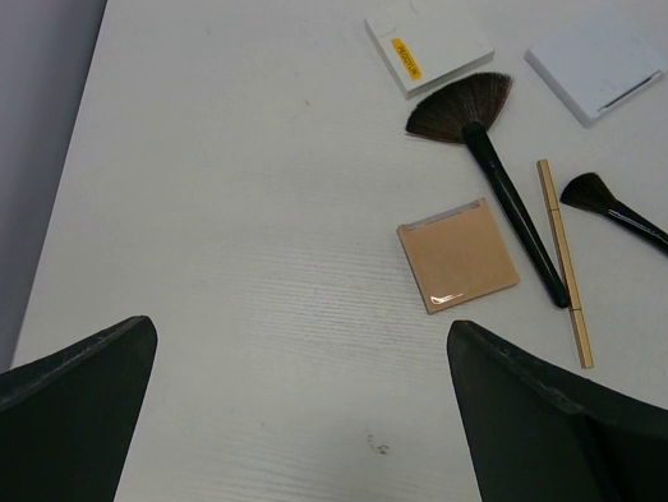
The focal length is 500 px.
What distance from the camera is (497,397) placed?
0.356 ft

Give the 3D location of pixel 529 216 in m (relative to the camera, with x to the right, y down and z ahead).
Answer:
(0.138, -0.024, 0.358)

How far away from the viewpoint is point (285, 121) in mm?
399

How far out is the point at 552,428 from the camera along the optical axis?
83 mm

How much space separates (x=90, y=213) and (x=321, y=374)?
224 millimetres

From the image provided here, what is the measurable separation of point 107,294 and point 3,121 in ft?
0.515

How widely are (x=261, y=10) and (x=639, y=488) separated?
446mm

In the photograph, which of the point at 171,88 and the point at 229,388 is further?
the point at 171,88

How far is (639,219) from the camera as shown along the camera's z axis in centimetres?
35.2

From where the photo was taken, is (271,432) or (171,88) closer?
(271,432)

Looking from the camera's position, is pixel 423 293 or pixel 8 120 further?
pixel 8 120

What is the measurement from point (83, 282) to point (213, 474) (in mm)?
176

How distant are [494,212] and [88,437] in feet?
1.053

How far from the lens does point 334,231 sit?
14.70 inches

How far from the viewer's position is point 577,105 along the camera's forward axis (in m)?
0.375

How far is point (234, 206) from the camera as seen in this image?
38.4cm

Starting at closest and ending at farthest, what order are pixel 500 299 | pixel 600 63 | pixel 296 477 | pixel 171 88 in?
pixel 296 477 < pixel 500 299 < pixel 600 63 < pixel 171 88

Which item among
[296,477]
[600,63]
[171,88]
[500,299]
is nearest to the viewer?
[296,477]

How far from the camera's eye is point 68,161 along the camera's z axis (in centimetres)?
40.5

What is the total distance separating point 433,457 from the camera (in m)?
0.329

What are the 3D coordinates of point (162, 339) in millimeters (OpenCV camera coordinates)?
(-126, 65, 362)

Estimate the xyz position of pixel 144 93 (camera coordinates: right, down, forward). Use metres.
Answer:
(-0.158, -0.131, 0.416)

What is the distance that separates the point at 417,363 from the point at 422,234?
9.1 centimetres
